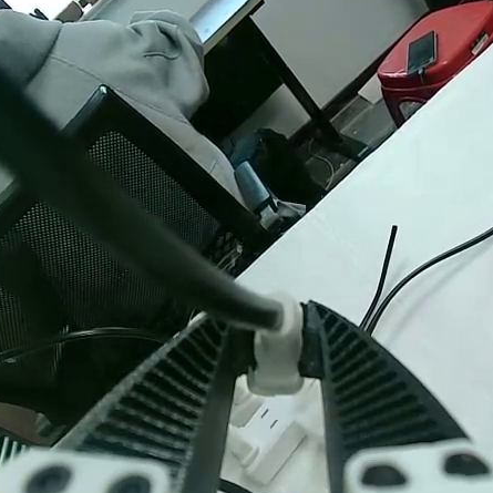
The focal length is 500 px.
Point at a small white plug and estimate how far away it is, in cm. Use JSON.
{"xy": [278, 365], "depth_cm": 12.4}
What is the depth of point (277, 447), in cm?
29.2
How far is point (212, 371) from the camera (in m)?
0.104
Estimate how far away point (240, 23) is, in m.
1.624
